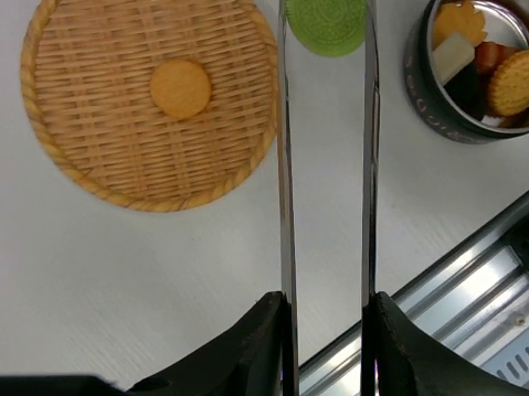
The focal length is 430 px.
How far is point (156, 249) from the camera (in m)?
0.330
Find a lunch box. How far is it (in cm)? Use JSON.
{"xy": [420, 75], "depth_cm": 29.7}
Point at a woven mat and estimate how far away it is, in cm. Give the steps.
Position in the image: (97, 148)
Opposite edges: (23, 97), (276, 97)
Size in the image = 276 - 23 = 253 px
True size ≈ 17.2 cm
Depth = focal length · true size / size in the image = 430 · 17.2 / 253 = 29.2 cm
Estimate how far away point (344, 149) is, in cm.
33.9
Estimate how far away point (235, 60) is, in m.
0.310
